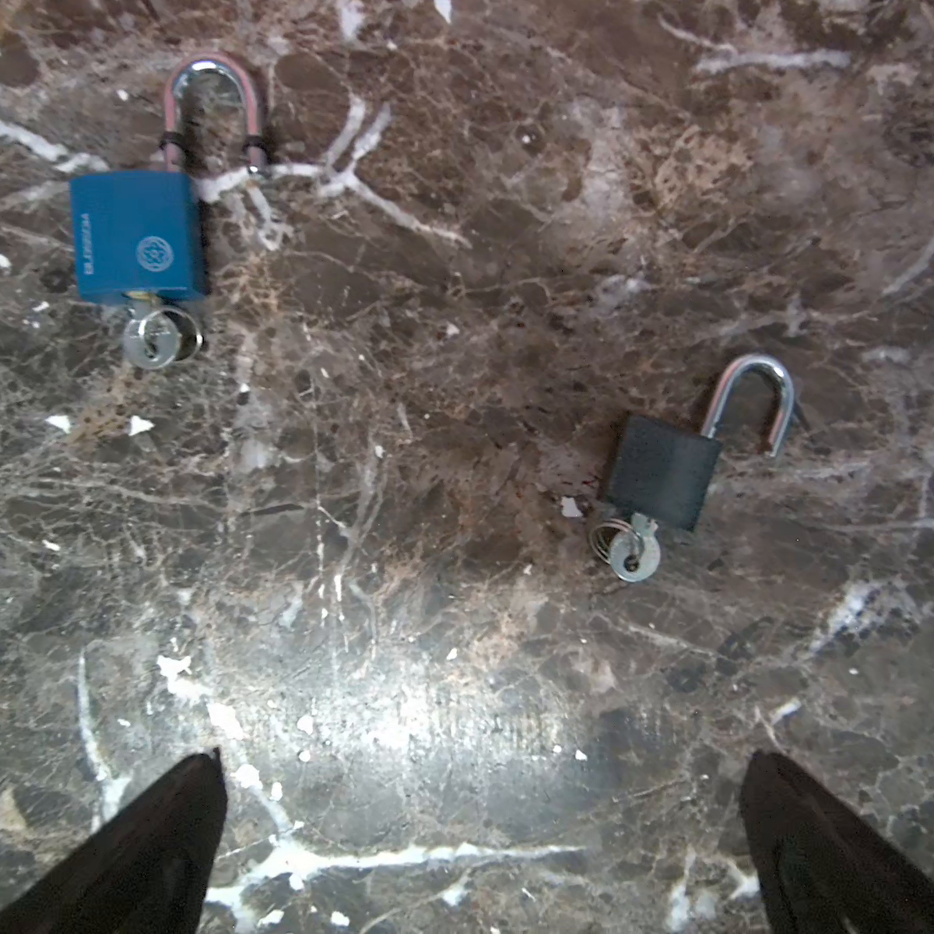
- Someone facing the camera is told to glance toward the black padlock at (665, 461). With 12 o'clock straight ahead, should they glance nearer 3 o'clock or 9 o'clock?
A) 3 o'clock B) 9 o'clock
- B
- A stop to keep the blue padlock at (136, 212) from being dragged toward the gripper should go on which side of the blue padlock at (136, 212), right or left, in the camera's view?
A) left B) right
- B
- Counting pixel columns from the left edge, does the blue padlock at (136, 212) sit in a higher-numbered column than the black padlock at (665, 461)?
A) yes B) no
- B
